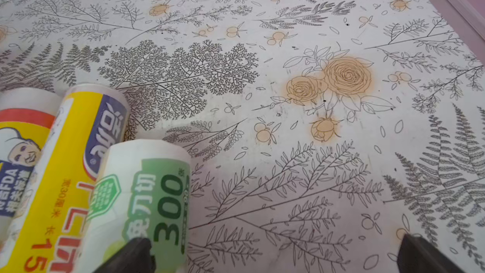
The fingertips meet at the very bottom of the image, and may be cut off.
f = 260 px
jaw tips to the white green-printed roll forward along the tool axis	3 cm
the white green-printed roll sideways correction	7 cm left
